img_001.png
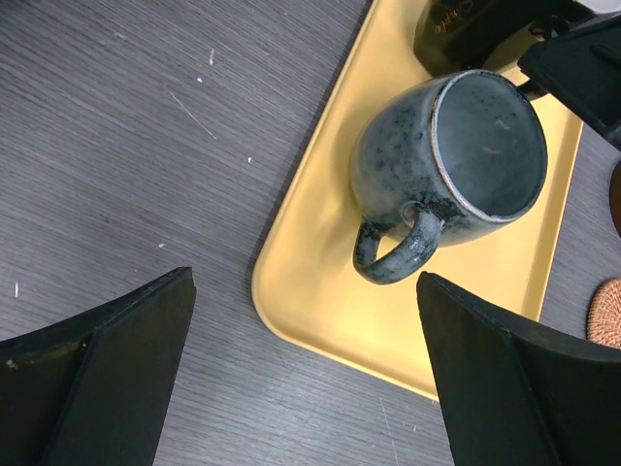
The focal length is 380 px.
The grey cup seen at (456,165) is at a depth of 25.8 centimeters.
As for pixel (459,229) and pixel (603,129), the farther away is pixel (459,229).
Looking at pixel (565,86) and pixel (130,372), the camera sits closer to pixel (130,372).
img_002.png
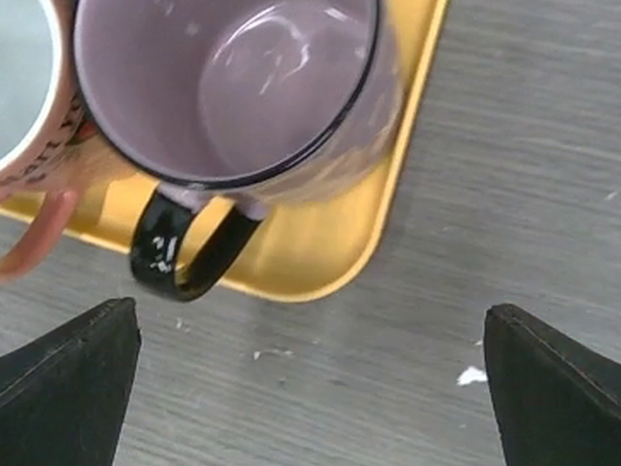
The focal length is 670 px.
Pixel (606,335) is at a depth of 23.6 centimeters.
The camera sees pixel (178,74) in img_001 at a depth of 22.3 centimeters.
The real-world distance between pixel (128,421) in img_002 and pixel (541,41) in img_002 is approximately 22.0 centimeters.
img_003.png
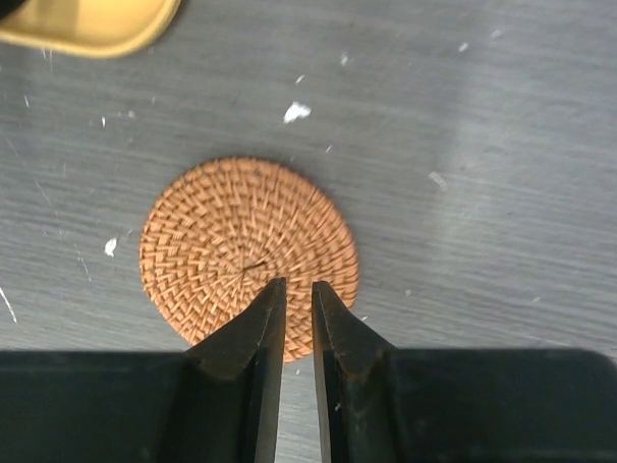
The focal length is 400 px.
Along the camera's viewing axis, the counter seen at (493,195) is 16.6 centimeters out.
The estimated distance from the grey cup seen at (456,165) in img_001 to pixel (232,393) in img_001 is 20.3 centimeters.
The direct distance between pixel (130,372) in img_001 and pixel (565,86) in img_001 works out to 21.4 centimeters.
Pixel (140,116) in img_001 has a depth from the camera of 21.3 centimeters.
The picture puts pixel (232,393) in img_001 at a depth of 21.5 centimeters.
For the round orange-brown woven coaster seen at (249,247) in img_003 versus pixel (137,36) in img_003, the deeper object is the round orange-brown woven coaster seen at (249,247) in img_003.
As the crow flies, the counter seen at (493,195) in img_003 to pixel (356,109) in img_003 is 6.7 centimeters.
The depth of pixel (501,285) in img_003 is 17.6 centimeters.
